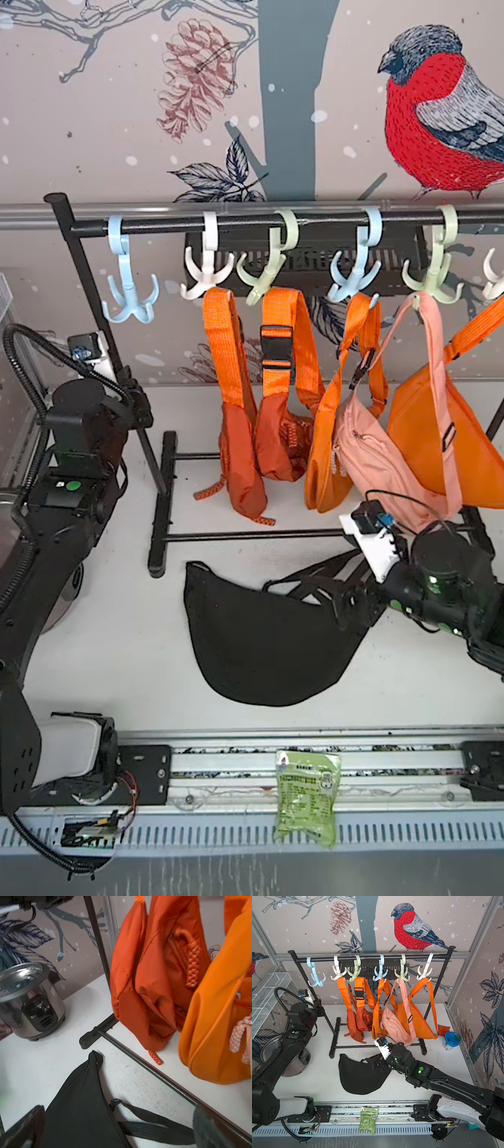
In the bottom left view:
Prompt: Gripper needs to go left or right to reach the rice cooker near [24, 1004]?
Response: Left

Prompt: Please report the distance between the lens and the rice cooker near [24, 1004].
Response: 40.5 centimeters

